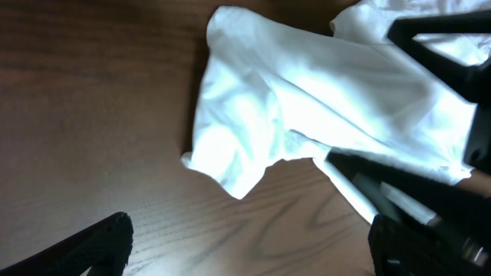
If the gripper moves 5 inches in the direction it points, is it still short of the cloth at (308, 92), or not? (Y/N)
Y
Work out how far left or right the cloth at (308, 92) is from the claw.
right by 3.1 inches
